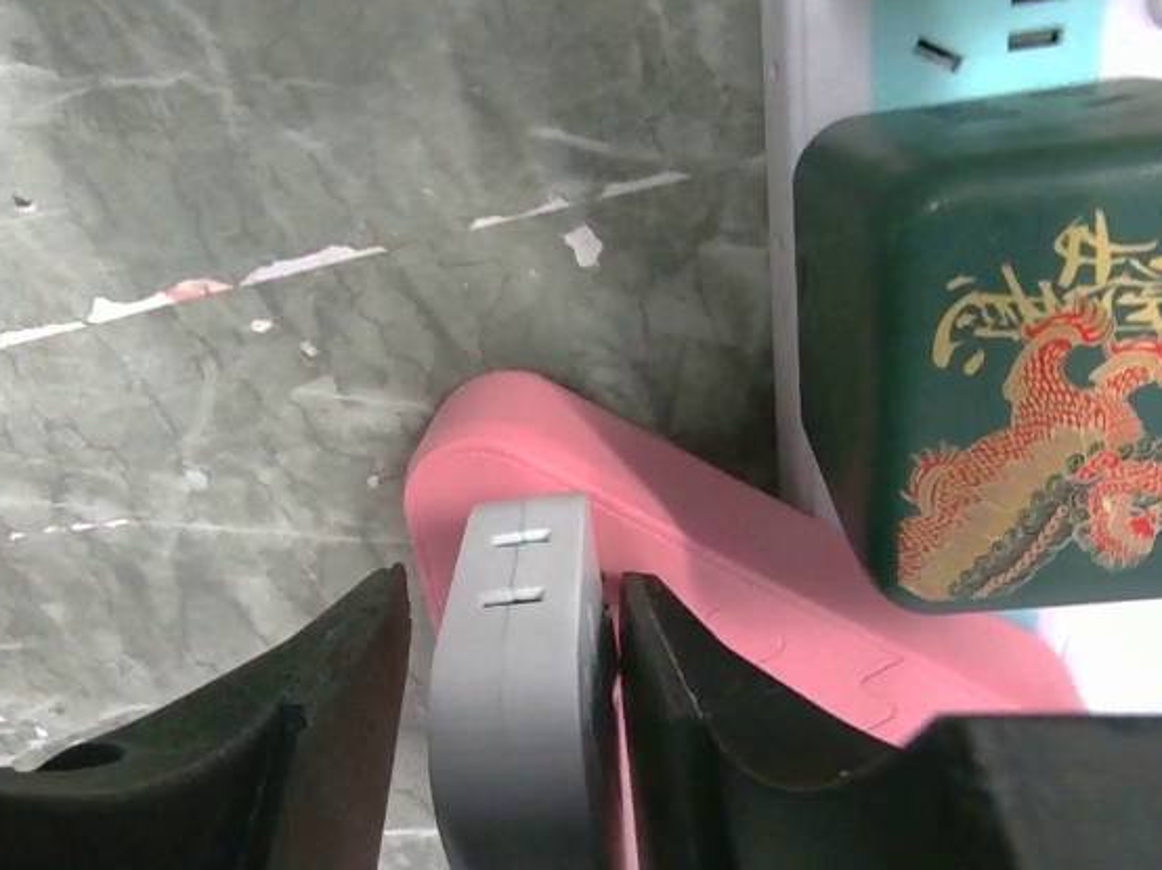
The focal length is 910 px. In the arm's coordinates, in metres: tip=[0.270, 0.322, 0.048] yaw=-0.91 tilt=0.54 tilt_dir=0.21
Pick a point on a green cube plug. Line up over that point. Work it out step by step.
Green cube plug: pixel (1093, 338)
Where the gripper would land: (516, 593)
Gap right in the picture ≈ 0.059 m
Gap up in the picture ≈ 0.049 m
Picture right, in the arm's axes = (cos(yaw), sin(yaw)) = (cos(-0.91), sin(-0.91)) = (0.614, -0.790)
Picture up, in the arm's axes = (-sin(yaw), cos(yaw)) = (0.790, 0.614)
Move = gap right × picture right + gap up × picture up = 0.059 × (0.614, -0.790) + 0.049 × (0.790, 0.614) = (0.075, -0.017) m
Target = tip + move = (0.270, 0.322) + (0.075, -0.017) = (0.345, 0.305) m
Distance to move = √(0.075² + (-0.017)²) = 0.077 m
Lined up before the move (within 0.02 m)? 0.077 ≥ 0.02, so no
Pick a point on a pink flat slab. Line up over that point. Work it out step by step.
Pink flat slab: pixel (695, 548)
Where the gripper would land: (516, 593)
Gap right in the picture ≈ 0.028 m
Gap up in the picture ≈ 0.008 m
Picture right, in the arm's axes = (cos(yaw), sin(yaw)) = (cos(-0.91), sin(-0.91)) = (0.614, -0.790)
Picture up, in the arm's axes = (-sin(yaw), cos(yaw)) = (0.790, 0.614)
Move = gap right × picture right + gap up × picture up = 0.028 × (0.614, -0.790) + 0.008 × (0.790, 0.614) = (0.024, -0.017) m
Target = tip + move = (0.270, 0.322) + (0.024, -0.017) = (0.294, 0.305) m
Distance to move = √(0.024² + (-0.017)²) = 0.029 m
Lined up before the move (within 0.02 m)? 0.029 ≥ 0.02, so no
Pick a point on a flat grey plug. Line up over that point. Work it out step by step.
Flat grey plug: pixel (517, 692)
Where the gripper would land: (516, 593)
Gap right in the picture ≈ -0.009 m
Gap up in the picture ≈ 0.008 m (as if seen from straight overhead; perspective puts the point's pixel below the landing spot)
Picture right, in the arm's axes = (cos(yaw), sin(yaw)) = (cos(-0.91), sin(-0.91)) = (0.614, -0.790)
Picture up, in the arm's axes = (-sin(yaw), cos(yaw)) = (0.790, 0.614)
Move = gap right × picture right + gap up × picture up = -0.009 × (0.614, -0.790) + 0.008 × (0.790, 0.614) = (0.001, 0.012) m
Target = tip + move = (0.270, 0.322) + (0.001, 0.012) = (0.271, 0.334) m
Distance to move = √(0.001² + 0.012²) = 0.012 m
Lined up before the move (within 0.02 m)? 0.012 < 0.02, so yes
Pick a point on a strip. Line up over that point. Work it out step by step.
Strip: pixel (988, 34)
Where the gripper would land: (516, 593)
Gap right in the picture ≈ 0.075 m
Gap up in the picture ≈ 0.085 m
Picture right, in the arm's axes = (cos(yaw), sin(yaw)) = (cos(-0.91), sin(-0.91)) = (0.614, -0.790)
Picture up, in the arm's axes = (-sin(yaw), cos(yaw)) = (0.790, 0.614)
Move = gap right × picture right + gap up × picture up = 0.075 × (0.614, -0.790) + 0.085 × (0.790, 0.614) = (0.113, -0.007) m
Target = tip + move = (0.270, 0.322) + (0.113, -0.007) = (0.383, 0.315) m
Distance to move = √(0.113² + (-0.007)²) = 0.113 m
Lined up before the move (within 0.02 m)? 0.113 ≥ 0.02, so no
